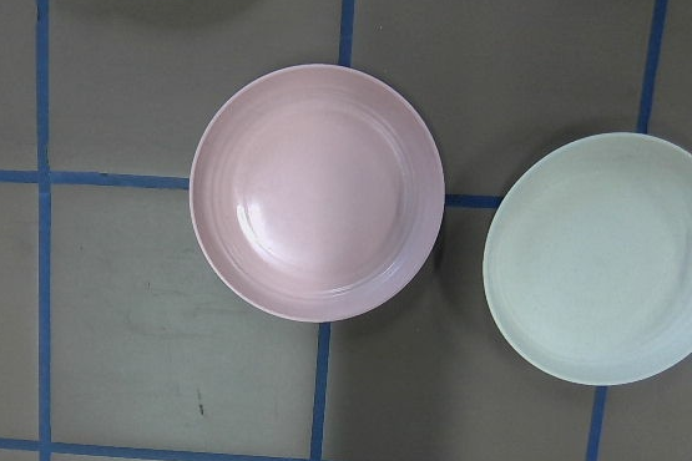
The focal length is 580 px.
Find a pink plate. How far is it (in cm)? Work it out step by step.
Location: (319, 188)
Edge pixels: (316, 65), (316, 320)
Span in the image = 320 - 65 = 255 px
True span: about 20.6 cm
Distance from the camera = focal length * true span / span in the image = 580 * 20.6 / 255 = 46.9 cm
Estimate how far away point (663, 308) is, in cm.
47.7
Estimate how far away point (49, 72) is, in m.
0.471
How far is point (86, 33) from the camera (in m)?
0.466
